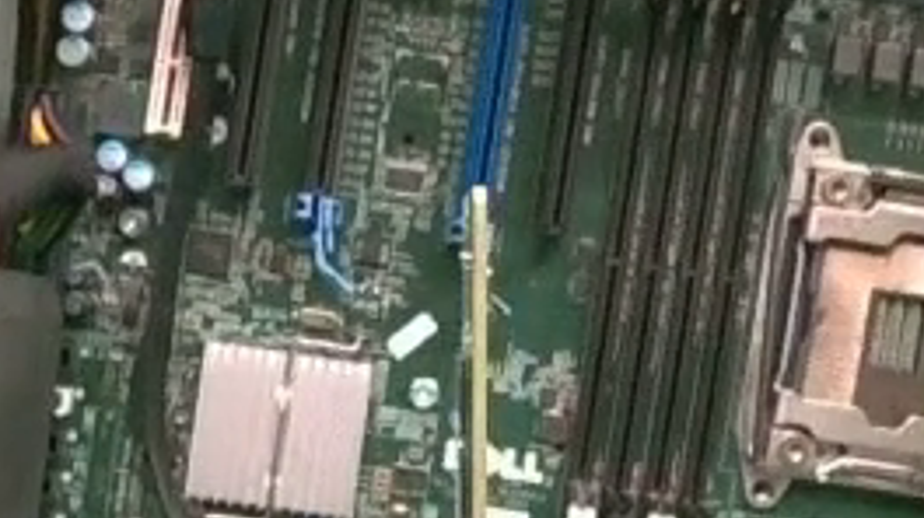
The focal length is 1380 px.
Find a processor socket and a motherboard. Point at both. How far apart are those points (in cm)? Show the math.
Processor socket: at (894, 313), depth ~ 36.4 cm
Motherboard: at (785, 43), depth ~ 36.4 cm
Gap in the image plane ~ 7.7 cm
Depth gap = 36.4 - 36.4 = 0.0 cm
Total distance = sqrt(gap in the image plane**2 + depth gap**2) = sqrt(7.7**2 + 0.0**2) = 7.7 cm
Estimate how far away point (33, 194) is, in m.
0.299
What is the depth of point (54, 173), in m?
0.301
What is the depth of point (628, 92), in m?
0.362
